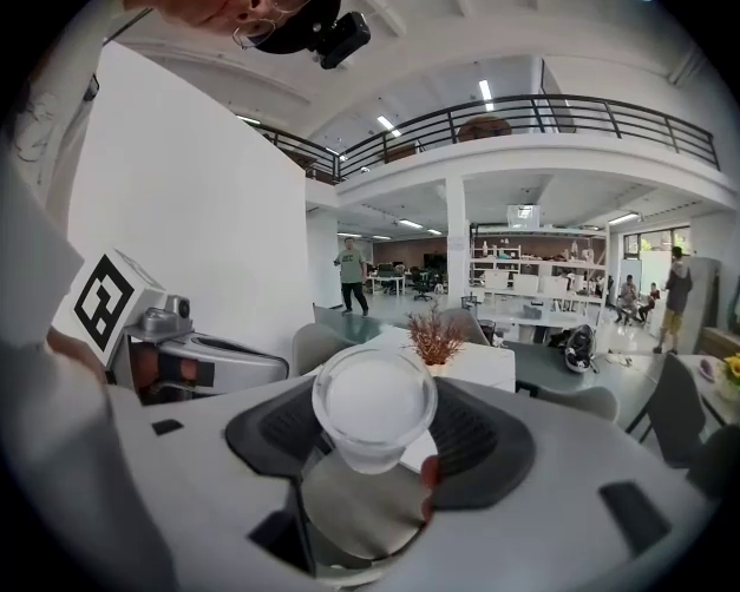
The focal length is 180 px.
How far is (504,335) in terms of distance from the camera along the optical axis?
2289 millimetres

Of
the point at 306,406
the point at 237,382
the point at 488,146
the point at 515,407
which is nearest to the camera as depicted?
the point at 515,407

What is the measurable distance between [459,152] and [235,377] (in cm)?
286.0

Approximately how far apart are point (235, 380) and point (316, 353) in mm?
927

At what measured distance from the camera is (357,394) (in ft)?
0.272

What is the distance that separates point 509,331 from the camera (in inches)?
88.51

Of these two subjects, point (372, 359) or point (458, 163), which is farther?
point (458, 163)

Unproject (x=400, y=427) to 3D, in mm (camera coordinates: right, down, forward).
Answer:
(14, 63, 73)

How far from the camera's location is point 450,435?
7.1 centimetres

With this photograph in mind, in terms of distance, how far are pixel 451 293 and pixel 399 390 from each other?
2555mm

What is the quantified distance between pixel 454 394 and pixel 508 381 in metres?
0.697

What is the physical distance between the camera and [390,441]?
0.227ft

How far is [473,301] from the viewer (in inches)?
90.08

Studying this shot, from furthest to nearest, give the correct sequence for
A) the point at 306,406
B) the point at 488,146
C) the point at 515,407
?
the point at 488,146, the point at 306,406, the point at 515,407

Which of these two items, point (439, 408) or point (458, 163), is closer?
point (439, 408)

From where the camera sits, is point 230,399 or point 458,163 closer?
point 230,399

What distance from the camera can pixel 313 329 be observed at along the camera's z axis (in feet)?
3.335

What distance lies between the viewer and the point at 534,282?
5.884 ft

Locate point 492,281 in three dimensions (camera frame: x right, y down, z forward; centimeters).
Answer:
(169.0, -19.8, 216.0)

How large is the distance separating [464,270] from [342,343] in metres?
1.923

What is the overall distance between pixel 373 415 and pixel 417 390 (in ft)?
0.082

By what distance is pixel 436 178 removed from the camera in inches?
84.84

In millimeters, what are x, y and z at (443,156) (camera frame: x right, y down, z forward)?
(992, -1900, 1935)
